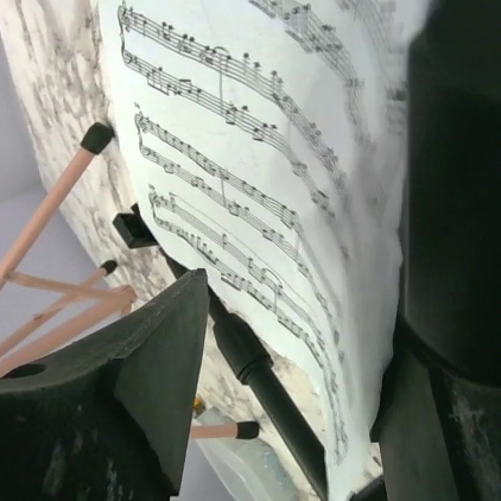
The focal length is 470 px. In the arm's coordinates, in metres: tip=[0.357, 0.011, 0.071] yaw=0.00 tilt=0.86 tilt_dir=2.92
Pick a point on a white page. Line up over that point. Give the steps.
White page: pixel (255, 43)
Going straight down, the gripper lands at: (398, 203)
Error right in the picture ≈ -0.052 m
Error up in the picture ≈ 0.054 m
Picture right, in the arm's axes = (cos(yaw), sin(yaw)) = (cos(0.00), sin(0.00)) = (1.000, 0.000)
Picture up, in the arm's axes = (-sin(yaw), cos(yaw)) = (0.000, 1.000)
Move = error right × picture right + error up × picture up = -0.052 × (1.000, 0.000) + 0.054 × (0.000, 1.000) = (-0.052, 0.054) m
Target = tip + move = (0.357, 0.011) + (-0.052, 0.054) = (0.305, 0.065) m
Distance to move = √((-0.052)² + 0.054²) = 0.075 m
Lined up already (within 0.02 m)? 0.075 ≥ 0.02, so no
